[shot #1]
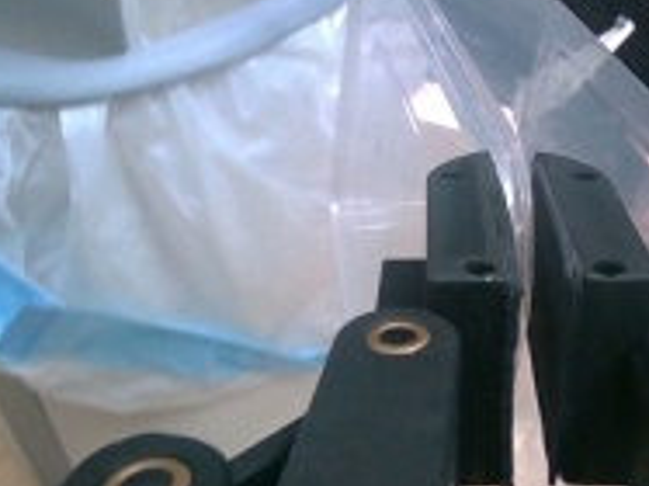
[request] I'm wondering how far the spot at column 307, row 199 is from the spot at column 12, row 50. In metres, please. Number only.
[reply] 0.110
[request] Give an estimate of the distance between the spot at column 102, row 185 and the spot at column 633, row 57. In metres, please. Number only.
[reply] 1.282
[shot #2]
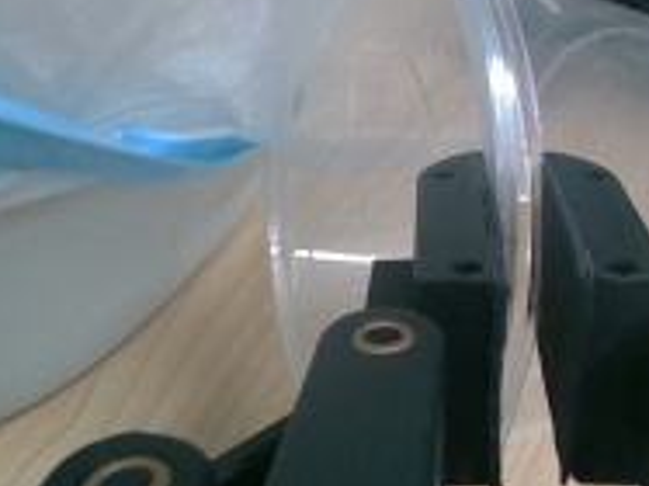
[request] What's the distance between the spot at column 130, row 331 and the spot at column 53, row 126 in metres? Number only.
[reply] 0.113
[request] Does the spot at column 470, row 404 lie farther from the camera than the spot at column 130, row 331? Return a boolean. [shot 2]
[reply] false
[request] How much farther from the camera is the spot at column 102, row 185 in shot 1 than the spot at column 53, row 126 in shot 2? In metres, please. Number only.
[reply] 0.103
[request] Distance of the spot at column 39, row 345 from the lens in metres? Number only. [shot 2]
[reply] 0.209
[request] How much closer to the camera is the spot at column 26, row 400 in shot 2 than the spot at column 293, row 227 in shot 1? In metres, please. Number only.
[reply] 0.065
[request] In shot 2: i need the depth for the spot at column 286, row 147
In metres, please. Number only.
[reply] 0.199
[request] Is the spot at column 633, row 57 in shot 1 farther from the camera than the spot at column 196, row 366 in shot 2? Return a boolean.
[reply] true
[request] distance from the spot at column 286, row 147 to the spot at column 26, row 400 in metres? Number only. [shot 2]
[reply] 0.102
